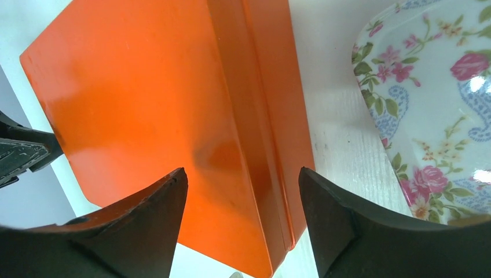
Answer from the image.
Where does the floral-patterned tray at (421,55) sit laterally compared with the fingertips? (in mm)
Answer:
right: 93
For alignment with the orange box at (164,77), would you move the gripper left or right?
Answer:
left
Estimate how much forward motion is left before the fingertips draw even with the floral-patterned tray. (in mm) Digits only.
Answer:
36
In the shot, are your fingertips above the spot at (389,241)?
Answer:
yes
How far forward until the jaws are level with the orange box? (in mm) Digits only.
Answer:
42
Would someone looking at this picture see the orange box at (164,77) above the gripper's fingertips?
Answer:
yes
